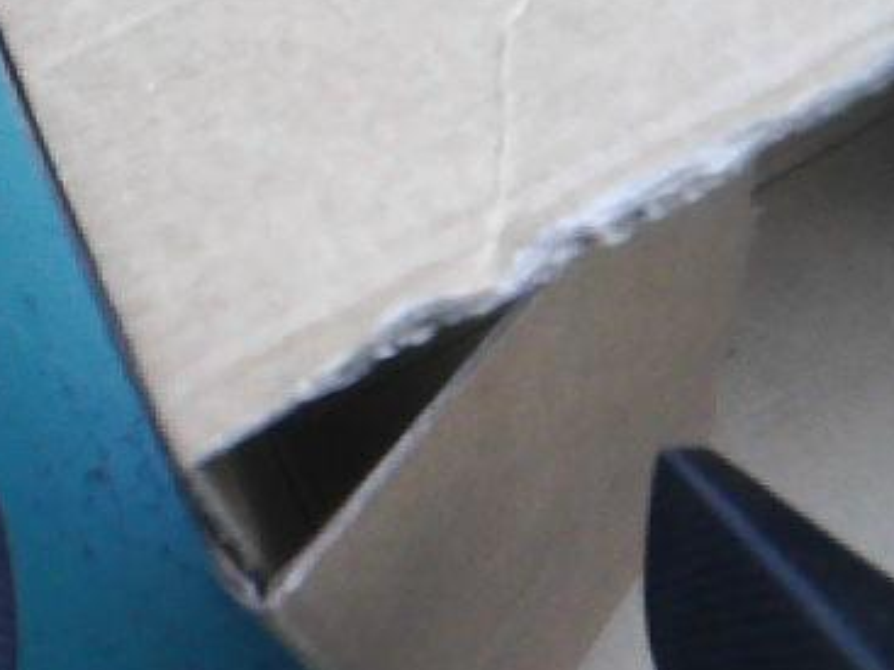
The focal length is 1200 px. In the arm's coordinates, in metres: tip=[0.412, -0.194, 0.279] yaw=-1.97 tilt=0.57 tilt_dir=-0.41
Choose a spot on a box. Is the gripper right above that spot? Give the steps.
Box: at (520, 79)
Where the gripper would land: (328, 548)
Gap right in the image ≈ 0.023 m
Gap up in the image ≈ 0.051 m
Image right, in the arm's axes = (cos(yaw), sin(yaw)) = (cos(-1.97), sin(-1.97)) = (-0.389, -0.921)
Image up, in the arm's axes = (-sin(yaw), cos(yaw)) = (0.921, -0.389)
Move = gap right · image right + gap up · image up = 0.023 · (-0.389, -0.921) + 0.051 · (0.921, -0.389) = (0.038, -0.041) m
New position = tip + move = (0.412, -0.194) + (0.038, -0.041) = (0.450, -0.235) m
Length of the move = √(0.038² + (-0.041)²) = 0.056 m
Lined up (within 0.02 m)? 0.056 ≥ 0.02, so no
